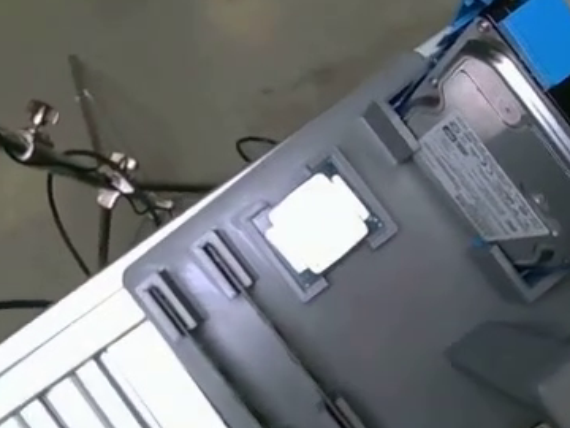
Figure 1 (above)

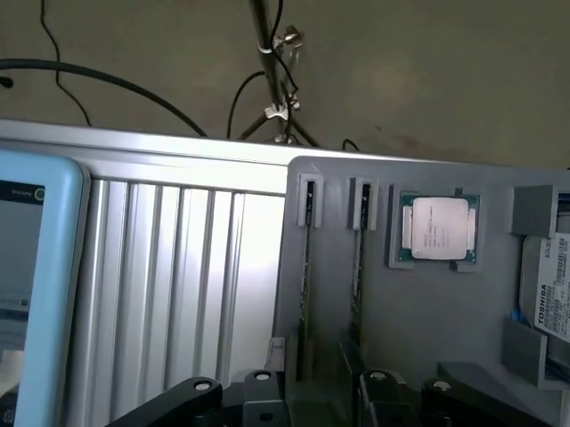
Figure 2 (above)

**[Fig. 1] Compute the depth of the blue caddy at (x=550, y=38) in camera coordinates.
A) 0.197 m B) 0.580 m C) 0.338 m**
A

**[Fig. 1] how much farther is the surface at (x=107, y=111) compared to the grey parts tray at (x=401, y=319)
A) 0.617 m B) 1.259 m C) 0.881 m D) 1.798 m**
C

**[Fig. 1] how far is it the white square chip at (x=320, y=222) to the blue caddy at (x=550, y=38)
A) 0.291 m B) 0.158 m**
B

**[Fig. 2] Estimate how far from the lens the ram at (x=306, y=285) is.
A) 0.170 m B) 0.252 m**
B

